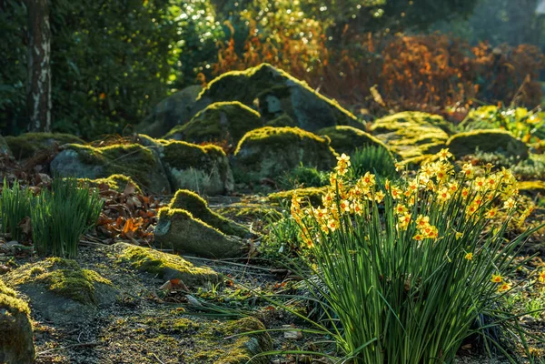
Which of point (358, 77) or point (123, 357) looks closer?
point (123, 357)

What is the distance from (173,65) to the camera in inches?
538

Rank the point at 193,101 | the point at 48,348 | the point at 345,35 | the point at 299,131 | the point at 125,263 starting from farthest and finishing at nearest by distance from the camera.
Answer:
the point at 345,35 > the point at 193,101 > the point at 299,131 > the point at 125,263 > the point at 48,348

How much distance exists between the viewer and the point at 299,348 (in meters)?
3.39

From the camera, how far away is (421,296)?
2857mm

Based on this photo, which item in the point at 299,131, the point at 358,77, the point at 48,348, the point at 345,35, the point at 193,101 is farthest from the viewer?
the point at 345,35

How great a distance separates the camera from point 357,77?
49.0 ft

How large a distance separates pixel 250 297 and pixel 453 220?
4.41 feet

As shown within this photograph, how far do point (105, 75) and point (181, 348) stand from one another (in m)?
7.26

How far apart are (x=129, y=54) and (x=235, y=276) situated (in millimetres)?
6628

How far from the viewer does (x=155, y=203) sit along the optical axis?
5727 mm

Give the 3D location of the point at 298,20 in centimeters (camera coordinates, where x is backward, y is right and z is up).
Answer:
(-1641, 60, 376)

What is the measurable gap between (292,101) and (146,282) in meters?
6.16

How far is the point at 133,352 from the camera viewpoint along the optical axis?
303 cm

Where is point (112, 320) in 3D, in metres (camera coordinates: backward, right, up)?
(-3.31, -0.76, -0.65)

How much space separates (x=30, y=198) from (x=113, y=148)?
2.54 m

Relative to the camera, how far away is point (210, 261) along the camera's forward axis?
4707 millimetres

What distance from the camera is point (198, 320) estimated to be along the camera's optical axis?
3.46 metres

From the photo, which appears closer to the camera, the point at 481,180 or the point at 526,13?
the point at 481,180

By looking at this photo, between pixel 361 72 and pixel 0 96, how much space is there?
857 centimetres

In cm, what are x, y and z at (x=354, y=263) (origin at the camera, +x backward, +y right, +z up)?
(-296, 35, -34)

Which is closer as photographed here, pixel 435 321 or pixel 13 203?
pixel 435 321

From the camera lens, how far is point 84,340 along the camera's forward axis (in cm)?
306
